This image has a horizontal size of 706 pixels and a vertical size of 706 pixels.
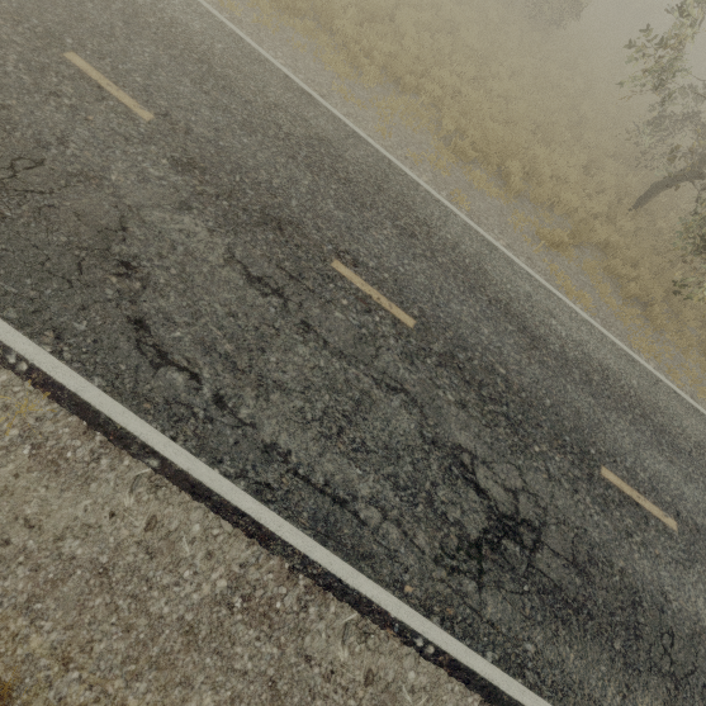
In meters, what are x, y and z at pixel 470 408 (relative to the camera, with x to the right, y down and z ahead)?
(1.82, 0.87, 6.36)

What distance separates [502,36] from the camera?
1465 centimetres

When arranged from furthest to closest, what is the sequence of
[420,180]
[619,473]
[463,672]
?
1. [420,180]
2. [619,473]
3. [463,672]

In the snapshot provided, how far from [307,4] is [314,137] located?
4764mm

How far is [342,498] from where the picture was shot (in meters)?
4.93

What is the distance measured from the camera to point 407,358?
6.24m

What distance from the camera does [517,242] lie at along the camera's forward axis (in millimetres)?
9657

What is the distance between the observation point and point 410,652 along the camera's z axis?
4660mm

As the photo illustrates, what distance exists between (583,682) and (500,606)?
1.48 metres

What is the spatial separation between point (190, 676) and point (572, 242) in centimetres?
1147

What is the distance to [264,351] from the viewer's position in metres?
5.26

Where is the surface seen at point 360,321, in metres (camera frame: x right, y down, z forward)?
(0.11, -0.48, 6.15)

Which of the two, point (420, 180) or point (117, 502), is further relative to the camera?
point (420, 180)

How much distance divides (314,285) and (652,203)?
1338 cm

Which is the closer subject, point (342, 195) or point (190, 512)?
point (190, 512)

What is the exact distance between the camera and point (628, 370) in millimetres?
8926

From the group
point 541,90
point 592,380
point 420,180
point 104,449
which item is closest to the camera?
point 104,449

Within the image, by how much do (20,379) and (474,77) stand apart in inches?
578

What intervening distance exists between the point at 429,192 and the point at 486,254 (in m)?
1.79

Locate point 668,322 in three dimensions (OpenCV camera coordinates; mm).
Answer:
(8489, -821, 11237)

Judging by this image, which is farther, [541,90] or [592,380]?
[541,90]

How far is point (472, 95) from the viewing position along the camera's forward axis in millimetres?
11262

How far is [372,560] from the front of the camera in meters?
4.79
